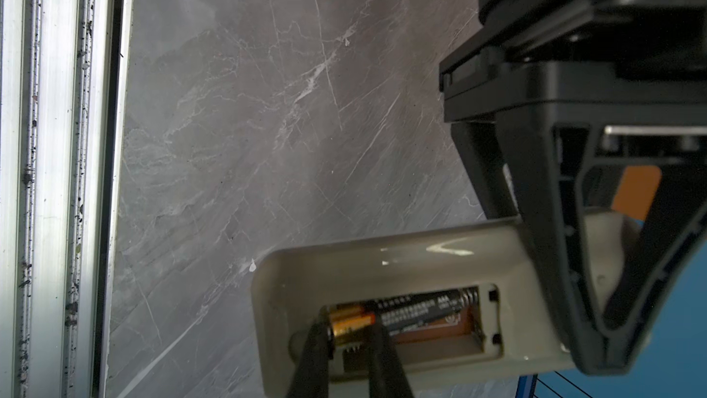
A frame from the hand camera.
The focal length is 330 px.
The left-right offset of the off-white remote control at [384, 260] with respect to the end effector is 1.1 centimeters to the right.
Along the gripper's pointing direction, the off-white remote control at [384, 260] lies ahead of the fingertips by 1.7 centimeters.
